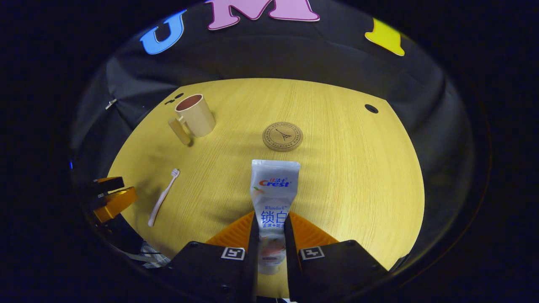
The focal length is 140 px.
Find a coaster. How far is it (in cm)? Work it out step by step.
Position in the image: (283, 135)
Edges: (262, 136), (302, 136)
Size in the image = 302 - 262 = 40 px
Physical size ≈ 9.2 cm
Distance = focal length * physical size / size in the image = 140 * 9.2 / 40 = 32.2 cm
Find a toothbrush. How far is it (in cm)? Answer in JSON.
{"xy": [174, 174], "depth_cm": 25.0}
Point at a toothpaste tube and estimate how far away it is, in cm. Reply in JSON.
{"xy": [266, 186], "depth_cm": 13.0}
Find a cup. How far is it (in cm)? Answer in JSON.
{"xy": [195, 116], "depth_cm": 26.1}
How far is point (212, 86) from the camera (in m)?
0.512
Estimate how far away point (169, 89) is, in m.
0.561
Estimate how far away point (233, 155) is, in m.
0.282
